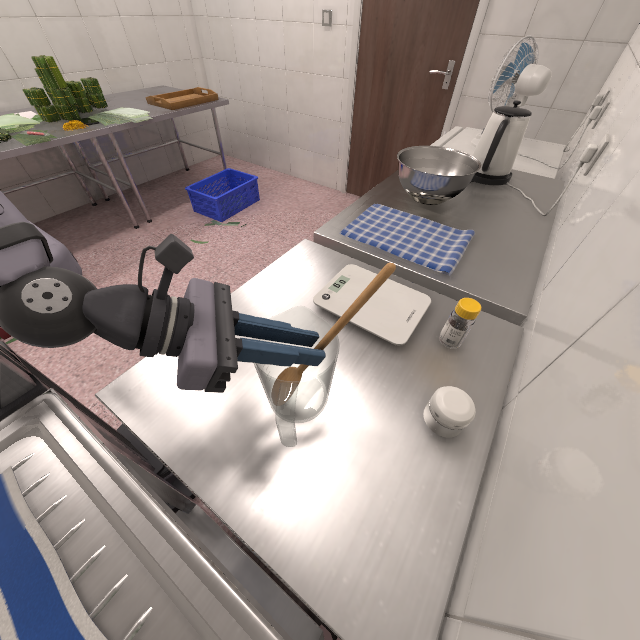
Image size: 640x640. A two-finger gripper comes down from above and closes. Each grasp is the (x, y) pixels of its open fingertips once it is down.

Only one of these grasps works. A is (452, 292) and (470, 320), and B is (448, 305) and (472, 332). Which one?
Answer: B

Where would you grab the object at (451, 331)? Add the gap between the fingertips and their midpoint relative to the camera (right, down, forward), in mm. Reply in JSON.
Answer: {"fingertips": [[445, 310], [480, 326]], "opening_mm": 63, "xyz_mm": [259, -4, 525]}

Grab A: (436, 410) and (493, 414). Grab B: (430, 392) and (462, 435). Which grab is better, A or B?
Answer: B

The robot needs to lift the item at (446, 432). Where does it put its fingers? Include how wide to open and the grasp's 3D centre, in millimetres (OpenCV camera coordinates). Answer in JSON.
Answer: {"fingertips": [[424, 393], [473, 432]], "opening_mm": 84, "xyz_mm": [198, 142, 447]}

